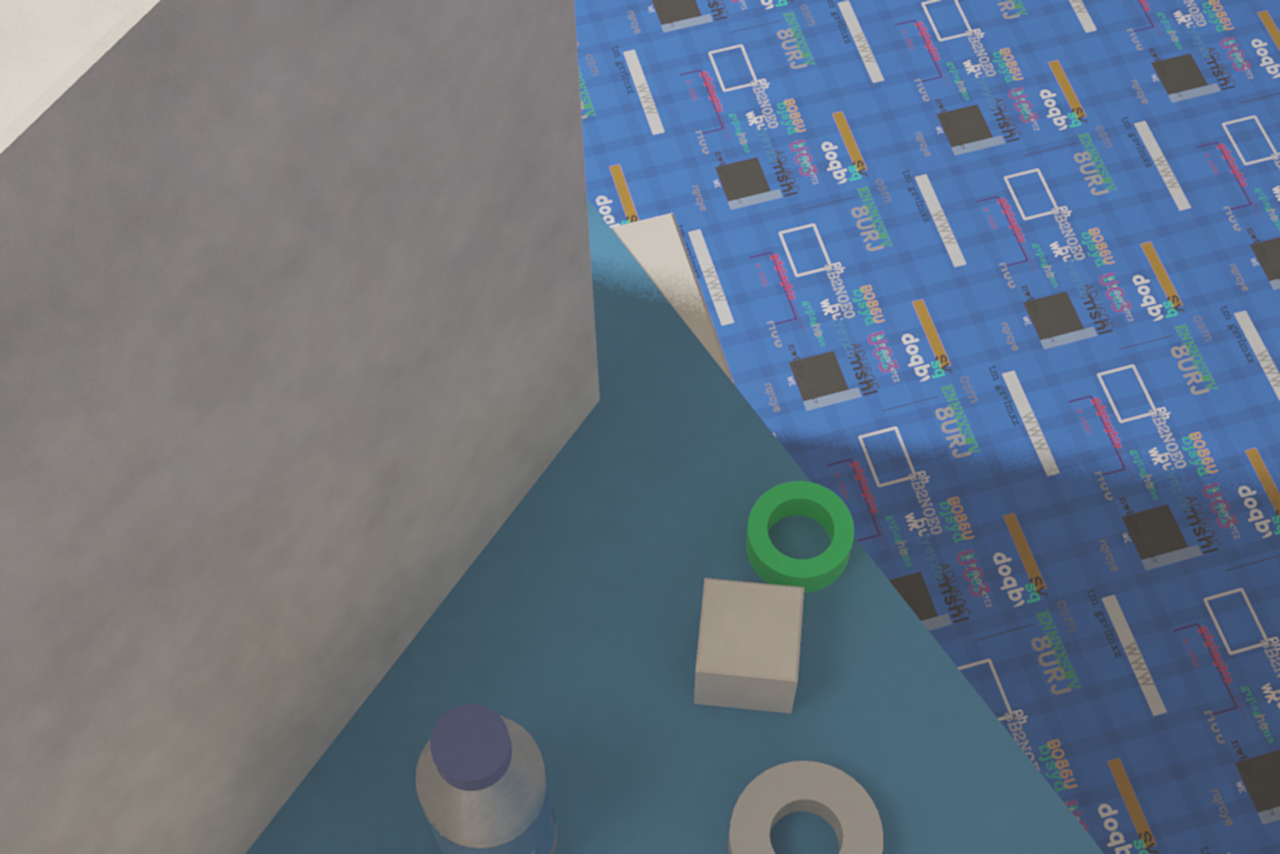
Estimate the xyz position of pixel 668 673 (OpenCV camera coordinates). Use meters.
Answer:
(0.013, 0.115, 0.814)

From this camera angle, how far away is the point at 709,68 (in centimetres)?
198.0

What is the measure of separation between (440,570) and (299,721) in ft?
0.324

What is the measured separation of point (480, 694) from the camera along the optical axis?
81.0 centimetres

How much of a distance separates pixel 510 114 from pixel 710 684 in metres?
0.285

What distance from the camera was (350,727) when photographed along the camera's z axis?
80.3 cm

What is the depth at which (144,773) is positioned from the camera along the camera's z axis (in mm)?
643

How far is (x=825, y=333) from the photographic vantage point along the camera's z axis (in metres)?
1.813

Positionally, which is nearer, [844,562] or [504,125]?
[504,125]

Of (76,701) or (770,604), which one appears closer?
(76,701)

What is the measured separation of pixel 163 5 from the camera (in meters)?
0.428

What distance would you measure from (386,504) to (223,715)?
105 millimetres

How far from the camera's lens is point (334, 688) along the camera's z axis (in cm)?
76.7

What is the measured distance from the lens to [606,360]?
0.894 meters

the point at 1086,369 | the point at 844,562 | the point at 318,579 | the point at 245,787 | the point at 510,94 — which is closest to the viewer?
the point at 510,94

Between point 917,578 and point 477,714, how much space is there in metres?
1.072

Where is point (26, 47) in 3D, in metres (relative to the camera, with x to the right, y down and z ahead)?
(-0.147, -0.091, 0.419)
